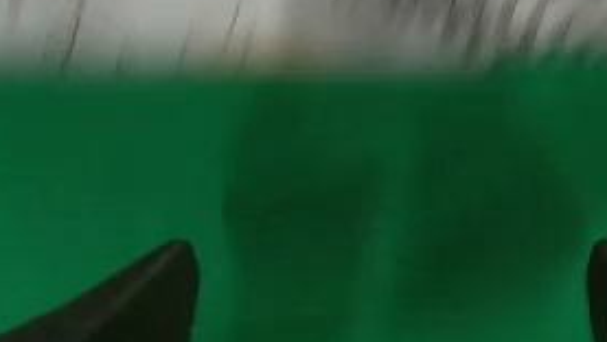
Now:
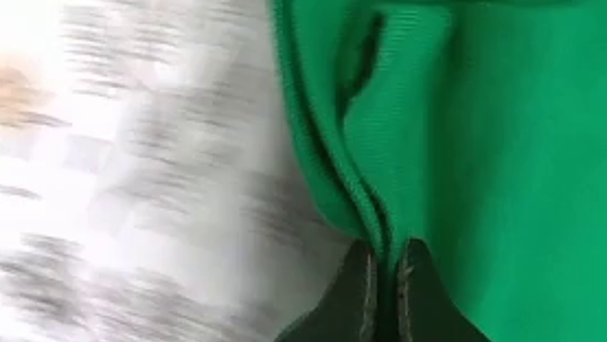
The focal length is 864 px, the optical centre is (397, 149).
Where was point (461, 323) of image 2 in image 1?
on the gripper
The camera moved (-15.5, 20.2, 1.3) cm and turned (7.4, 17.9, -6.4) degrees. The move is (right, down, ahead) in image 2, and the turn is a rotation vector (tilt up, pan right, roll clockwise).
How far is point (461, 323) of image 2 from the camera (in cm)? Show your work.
In image 1: it moves with the camera, so can't triangulate
Estimated depth ≈ 10.4 cm
